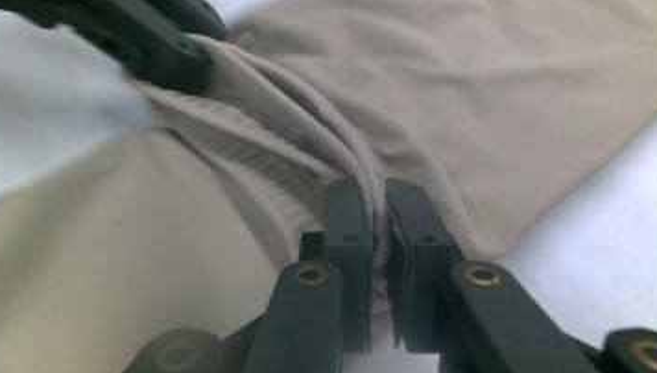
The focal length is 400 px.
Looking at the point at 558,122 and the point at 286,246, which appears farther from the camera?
the point at 558,122

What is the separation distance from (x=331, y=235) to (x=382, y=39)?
131 mm

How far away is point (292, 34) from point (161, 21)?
0.063 meters

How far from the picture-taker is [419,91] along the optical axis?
6.54 inches

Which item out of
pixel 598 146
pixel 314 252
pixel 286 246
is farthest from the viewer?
pixel 598 146

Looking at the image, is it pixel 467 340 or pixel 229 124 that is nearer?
pixel 467 340

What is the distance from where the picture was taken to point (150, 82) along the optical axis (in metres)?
0.145

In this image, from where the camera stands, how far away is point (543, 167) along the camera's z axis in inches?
5.67

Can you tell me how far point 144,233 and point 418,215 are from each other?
0.274ft

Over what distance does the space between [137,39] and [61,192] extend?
0.186 ft

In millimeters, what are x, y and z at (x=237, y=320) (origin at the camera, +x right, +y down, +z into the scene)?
(-23, 34, 103)

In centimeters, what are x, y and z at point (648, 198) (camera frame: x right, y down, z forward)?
(11.9, 0.4, 14.6)

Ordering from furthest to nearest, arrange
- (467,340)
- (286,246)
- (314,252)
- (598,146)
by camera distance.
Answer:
(598,146)
(286,246)
(314,252)
(467,340)

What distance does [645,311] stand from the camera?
0.126 metres

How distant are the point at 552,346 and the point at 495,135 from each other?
11.7 cm

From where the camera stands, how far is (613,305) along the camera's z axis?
0.127m

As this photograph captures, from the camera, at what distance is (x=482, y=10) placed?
196 mm

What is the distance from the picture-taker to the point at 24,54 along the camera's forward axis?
7.41 inches

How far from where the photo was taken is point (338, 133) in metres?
0.127

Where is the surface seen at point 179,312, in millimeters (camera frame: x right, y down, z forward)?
(-38, 33, 104)

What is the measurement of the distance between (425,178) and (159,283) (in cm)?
8.3

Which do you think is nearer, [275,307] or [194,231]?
[275,307]

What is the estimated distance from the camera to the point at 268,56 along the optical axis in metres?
0.178
